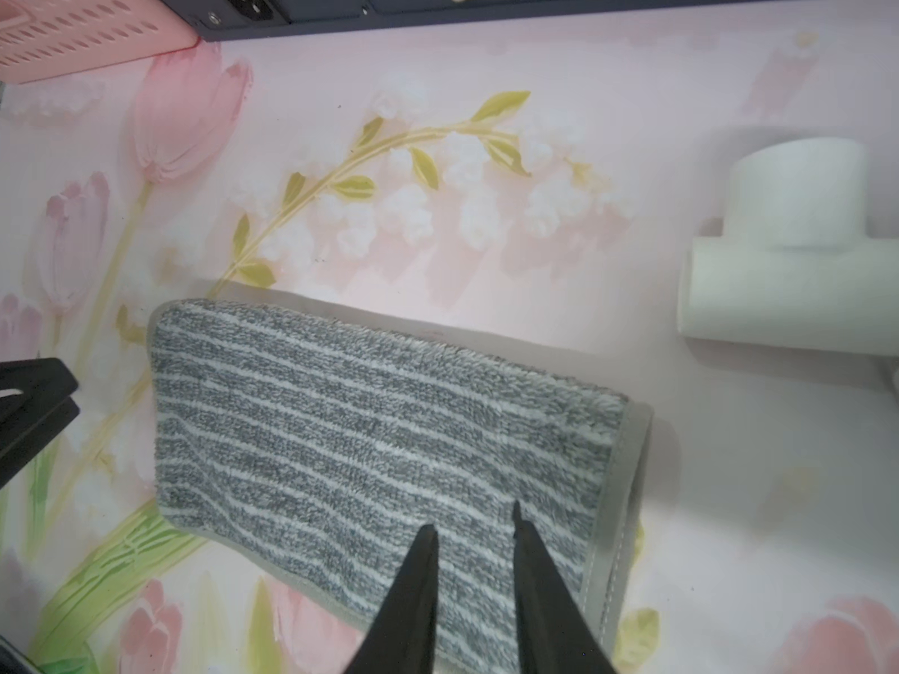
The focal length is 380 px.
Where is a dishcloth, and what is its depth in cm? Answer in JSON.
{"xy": [337, 433], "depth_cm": 18.7}
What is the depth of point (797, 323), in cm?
11.7
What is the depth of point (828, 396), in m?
0.137
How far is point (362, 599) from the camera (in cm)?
17.2
